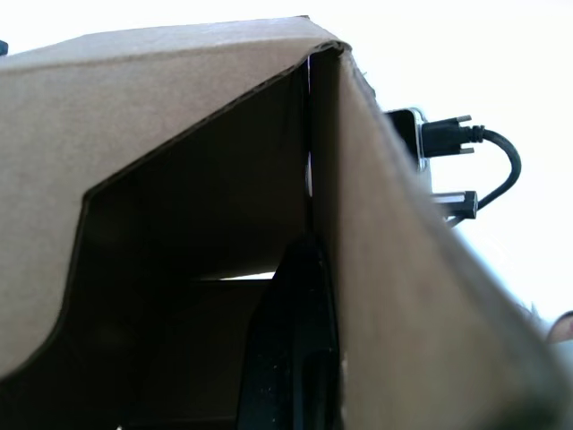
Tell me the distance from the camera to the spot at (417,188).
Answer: Roughly 0.045 m
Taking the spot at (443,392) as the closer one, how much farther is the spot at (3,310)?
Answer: Roughly 0.032 m
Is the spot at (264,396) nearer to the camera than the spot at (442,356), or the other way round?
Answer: The spot at (442,356)
